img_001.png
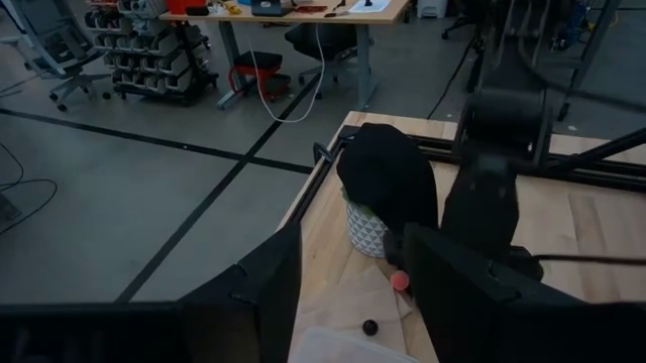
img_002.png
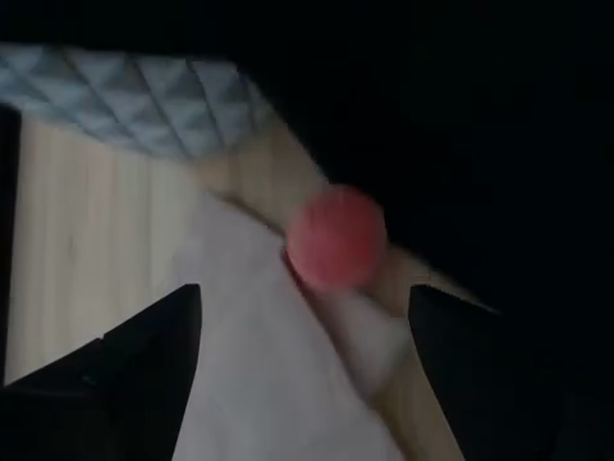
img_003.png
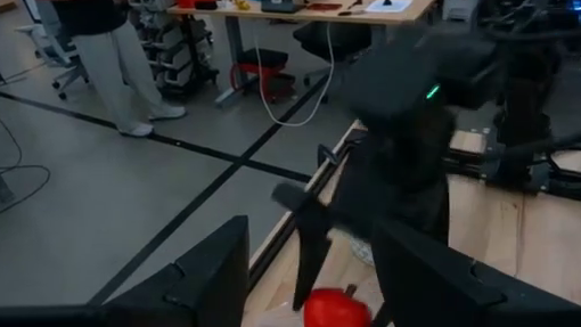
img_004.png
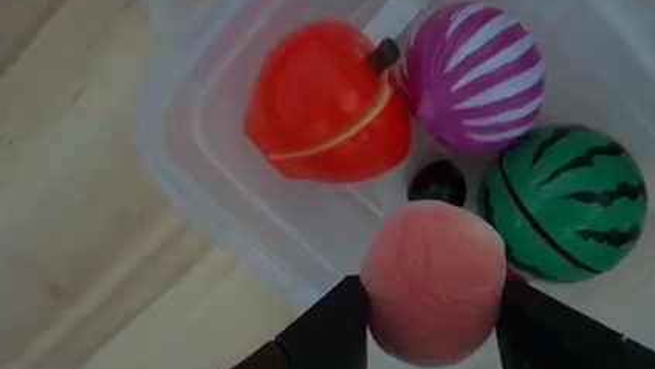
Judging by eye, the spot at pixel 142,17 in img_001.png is 8.7 ft from the camera.
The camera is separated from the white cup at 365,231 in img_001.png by 1.9 ft.
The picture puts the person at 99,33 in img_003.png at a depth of 7.7 ft.
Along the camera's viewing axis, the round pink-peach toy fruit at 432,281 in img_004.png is 0.3 ft out.
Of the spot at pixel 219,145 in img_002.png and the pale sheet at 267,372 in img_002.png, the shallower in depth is the pale sheet at 267,372 in img_002.png.
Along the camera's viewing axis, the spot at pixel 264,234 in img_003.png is 6.3 ft out.
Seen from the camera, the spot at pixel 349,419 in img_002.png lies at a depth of 0.4 ft.
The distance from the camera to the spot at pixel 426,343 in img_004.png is 0.3 ft.
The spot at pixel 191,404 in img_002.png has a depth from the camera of 0.5 ft.
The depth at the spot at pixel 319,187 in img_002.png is 0.5 ft.
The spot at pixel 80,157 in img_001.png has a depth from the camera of 8.5 ft.
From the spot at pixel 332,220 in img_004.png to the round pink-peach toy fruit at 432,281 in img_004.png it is 0.5 ft.
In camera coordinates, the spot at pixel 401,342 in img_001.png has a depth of 1.7 ft.
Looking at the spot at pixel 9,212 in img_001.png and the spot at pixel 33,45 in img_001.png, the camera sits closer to the spot at pixel 9,212 in img_001.png.
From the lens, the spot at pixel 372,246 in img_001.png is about 2.0 ft away.
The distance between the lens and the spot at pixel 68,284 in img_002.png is 0.8 ft.
